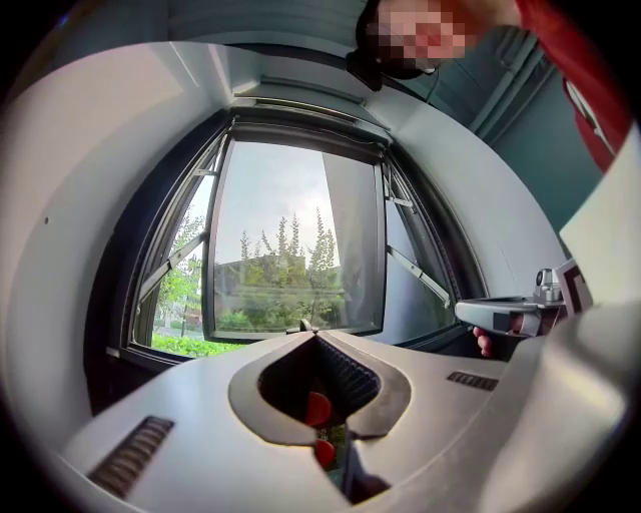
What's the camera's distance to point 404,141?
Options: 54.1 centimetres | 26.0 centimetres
54.1 centimetres
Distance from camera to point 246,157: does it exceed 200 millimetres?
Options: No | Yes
Yes
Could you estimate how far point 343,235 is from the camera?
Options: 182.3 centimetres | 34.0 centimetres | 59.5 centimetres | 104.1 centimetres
59.5 centimetres
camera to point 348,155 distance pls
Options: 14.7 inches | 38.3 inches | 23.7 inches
23.7 inches
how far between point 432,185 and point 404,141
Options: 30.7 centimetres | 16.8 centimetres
30.7 centimetres
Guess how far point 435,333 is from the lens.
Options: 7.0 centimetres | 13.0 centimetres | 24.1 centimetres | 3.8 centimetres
24.1 centimetres
